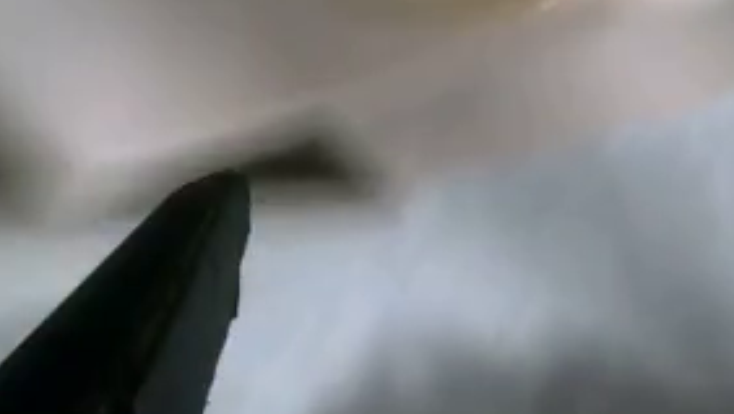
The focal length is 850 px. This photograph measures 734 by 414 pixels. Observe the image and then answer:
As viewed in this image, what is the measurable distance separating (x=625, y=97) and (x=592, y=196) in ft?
0.438

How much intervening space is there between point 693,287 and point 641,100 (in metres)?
0.179

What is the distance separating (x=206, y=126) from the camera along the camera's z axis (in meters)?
0.336

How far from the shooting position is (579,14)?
10.83 inches

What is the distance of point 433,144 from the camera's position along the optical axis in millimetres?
590

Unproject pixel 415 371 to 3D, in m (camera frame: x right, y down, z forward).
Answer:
(0.042, 0.139, 0.723)

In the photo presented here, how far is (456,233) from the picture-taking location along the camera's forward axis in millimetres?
694

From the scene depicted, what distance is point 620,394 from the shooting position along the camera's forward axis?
0.653 metres

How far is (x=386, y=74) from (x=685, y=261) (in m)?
0.406

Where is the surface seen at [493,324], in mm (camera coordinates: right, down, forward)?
(104, 96, 690)

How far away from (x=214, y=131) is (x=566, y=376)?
16.99 inches

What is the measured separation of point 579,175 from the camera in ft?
2.128

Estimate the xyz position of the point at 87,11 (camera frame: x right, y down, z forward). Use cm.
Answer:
(-10.5, -7.5, 34.6)

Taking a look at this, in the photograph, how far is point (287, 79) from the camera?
0.319 meters

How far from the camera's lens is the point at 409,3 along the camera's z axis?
11.67 inches

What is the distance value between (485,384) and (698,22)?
0.344 meters

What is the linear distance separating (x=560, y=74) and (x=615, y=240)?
16.3 centimetres

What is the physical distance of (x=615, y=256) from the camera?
64.4cm
